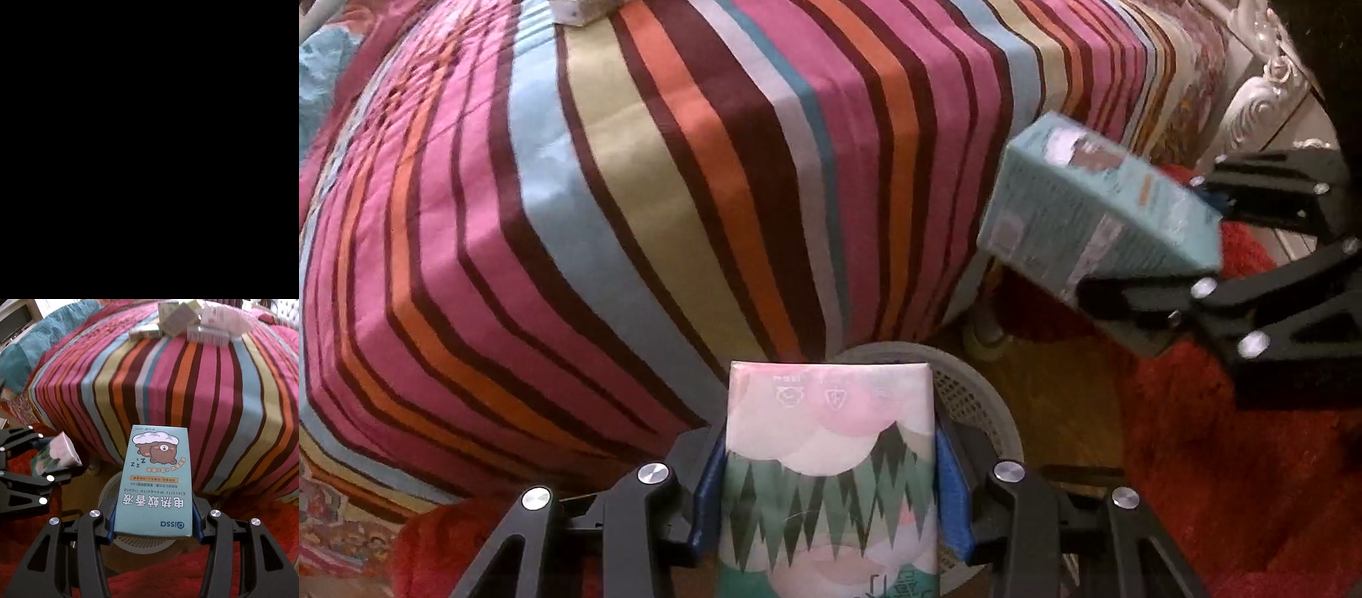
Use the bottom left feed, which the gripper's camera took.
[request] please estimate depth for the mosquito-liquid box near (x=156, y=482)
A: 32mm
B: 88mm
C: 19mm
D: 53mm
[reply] B
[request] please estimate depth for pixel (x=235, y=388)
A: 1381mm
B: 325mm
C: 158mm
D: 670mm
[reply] C
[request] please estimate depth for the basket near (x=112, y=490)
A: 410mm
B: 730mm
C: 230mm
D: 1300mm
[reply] A
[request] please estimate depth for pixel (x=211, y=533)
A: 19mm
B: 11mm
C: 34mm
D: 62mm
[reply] D
